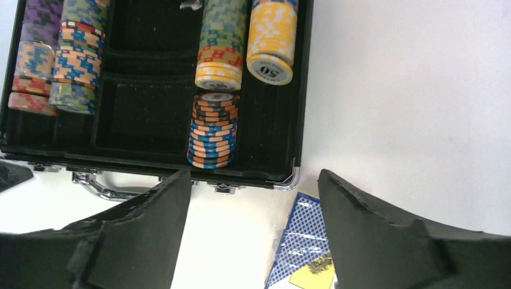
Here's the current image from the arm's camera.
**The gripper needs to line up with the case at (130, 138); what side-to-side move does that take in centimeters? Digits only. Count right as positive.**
-12.4

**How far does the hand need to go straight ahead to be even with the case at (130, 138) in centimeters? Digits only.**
8.4

